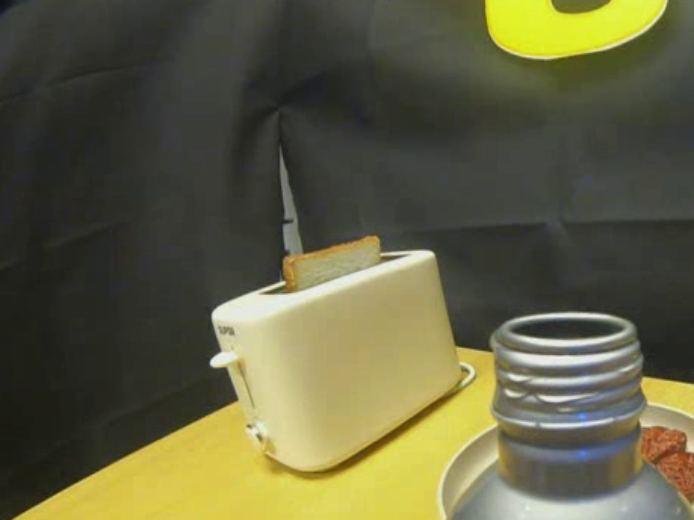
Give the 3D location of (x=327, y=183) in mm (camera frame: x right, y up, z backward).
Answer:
(-48, 170, -984)

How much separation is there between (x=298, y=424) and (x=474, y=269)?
396 millimetres

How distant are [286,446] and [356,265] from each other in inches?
8.07

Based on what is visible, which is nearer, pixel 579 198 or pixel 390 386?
pixel 390 386

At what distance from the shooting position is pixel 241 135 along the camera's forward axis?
1069 mm

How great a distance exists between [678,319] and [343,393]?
37.8 cm

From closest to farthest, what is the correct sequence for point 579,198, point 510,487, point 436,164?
1. point 510,487
2. point 579,198
3. point 436,164

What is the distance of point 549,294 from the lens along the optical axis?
1.966 ft

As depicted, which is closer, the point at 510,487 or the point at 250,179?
the point at 510,487

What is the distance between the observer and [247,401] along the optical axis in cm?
44.3

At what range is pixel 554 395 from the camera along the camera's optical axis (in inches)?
2.93

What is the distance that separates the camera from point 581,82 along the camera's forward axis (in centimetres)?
53.4

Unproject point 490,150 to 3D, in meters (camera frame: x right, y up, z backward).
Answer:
(0.182, 0.176, -0.655)

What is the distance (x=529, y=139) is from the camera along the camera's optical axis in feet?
1.973

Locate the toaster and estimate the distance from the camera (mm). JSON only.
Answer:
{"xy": [340, 355], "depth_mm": 423}

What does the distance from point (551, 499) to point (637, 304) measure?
0.518m

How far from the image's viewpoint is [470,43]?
666 mm

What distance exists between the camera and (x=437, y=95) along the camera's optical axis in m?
0.725
